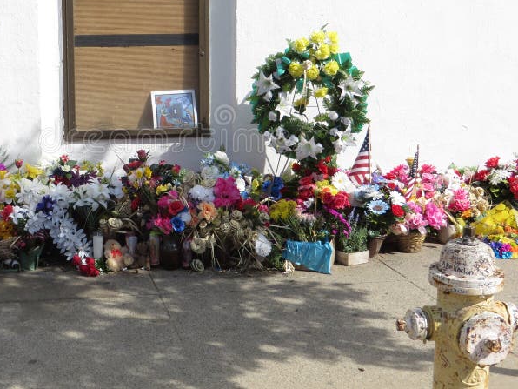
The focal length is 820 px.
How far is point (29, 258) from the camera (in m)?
6.56
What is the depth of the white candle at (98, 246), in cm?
658.2
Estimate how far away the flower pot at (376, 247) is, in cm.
695.7
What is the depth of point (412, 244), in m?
7.16
